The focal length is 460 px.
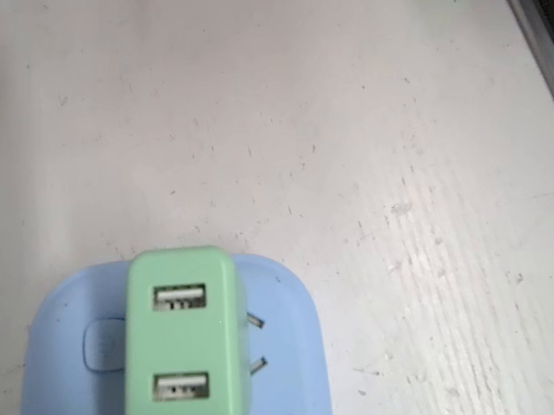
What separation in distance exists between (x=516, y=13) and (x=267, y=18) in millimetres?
109

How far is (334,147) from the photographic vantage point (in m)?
0.196

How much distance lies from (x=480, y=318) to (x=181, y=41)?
6.48 inches

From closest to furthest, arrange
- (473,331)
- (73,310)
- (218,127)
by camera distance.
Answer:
(73,310) → (473,331) → (218,127)

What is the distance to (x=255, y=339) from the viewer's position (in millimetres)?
144

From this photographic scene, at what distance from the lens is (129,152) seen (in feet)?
0.633

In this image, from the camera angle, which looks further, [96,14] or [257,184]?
[96,14]

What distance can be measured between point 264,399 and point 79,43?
170mm

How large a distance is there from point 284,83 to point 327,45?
0.026 metres

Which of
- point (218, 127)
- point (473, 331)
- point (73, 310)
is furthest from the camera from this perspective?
point (218, 127)

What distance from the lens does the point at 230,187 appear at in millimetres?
190

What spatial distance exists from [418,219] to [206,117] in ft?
0.315

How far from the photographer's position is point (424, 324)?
6.96 inches

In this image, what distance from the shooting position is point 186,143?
0.195 m

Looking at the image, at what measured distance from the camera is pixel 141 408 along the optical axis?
0.314 ft

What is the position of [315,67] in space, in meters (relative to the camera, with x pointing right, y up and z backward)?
(0.015, 0.058, -0.206)

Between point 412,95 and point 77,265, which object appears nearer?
point 77,265

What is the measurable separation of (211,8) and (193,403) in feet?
0.569

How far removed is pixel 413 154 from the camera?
0.642 ft

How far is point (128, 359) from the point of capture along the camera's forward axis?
0.324 feet

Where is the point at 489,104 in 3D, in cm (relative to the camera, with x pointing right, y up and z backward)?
(8.6, 4.0, -20.2)

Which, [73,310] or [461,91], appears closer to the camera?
[73,310]

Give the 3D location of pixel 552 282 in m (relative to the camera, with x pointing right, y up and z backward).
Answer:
(0.101, -0.026, -0.182)
